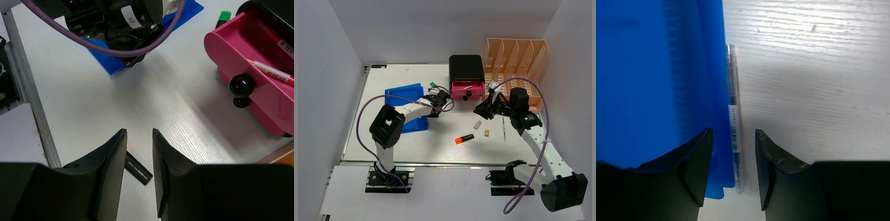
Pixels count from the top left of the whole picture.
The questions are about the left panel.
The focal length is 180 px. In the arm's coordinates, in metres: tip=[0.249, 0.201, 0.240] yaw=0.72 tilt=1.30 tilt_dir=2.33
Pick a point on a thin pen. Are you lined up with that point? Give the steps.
Thin pen: pixel (271, 69)
Spot straight below the gripper: (157, 167)
Error right in the picture ≈ 0.168 m
Error up in the picture ≈ 0.109 m
Picture right, in the arm's axes = (cos(yaw), sin(yaw)) = (cos(0.72), sin(0.72)) = (0.752, 0.659)
Picture up, in the arm's axes = (-sin(yaw), cos(yaw)) = (-0.659, 0.752)
Move = error right × picture right + error up × picture up = 0.168 × (0.752, 0.659) + 0.109 × (-0.659, 0.752) = (0.055, 0.193) m
Target = tip + move = (0.249, 0.201) + (0.055, 0.193) = (0.304, 0.394) m
Distance to move = √(0.055² + 0.193²) = 0.201 m
Lined up (within 0.02 m)? 0.201 ≥ 0.02, so no
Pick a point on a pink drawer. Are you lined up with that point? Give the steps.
Pink drawer: pixel (257, 73)
Spot straight below the gripper: (157, 167)
Error right in the picture ≈ 0.133 m
Error up in the picture ≈ 0.085 m
Picture right, in the arm's axes = (cos(yaw), sin(yaw)) = (cos(0.72), sin(0.72)) = (0.752, 0.659)
Picture up, in the arm's axes = (-sin(yaw), cos(yaw)) = (-0.659, 0.752)
Move = error right × picture right + error up × picture up = 0.133 × (0.752, 0.659) + 0.085 × (-0.659, 0.752) = (0.044, 0.152) m
Target = tip + move = (0.249, 0.201) + (0.044, 0.152) = (0.293, 0.353) m
Distance to move = √(0.044² + 0.152²) = 0.158 m
Lined up (within 0.02 m)? 0.158 ≥ 0.02, so no
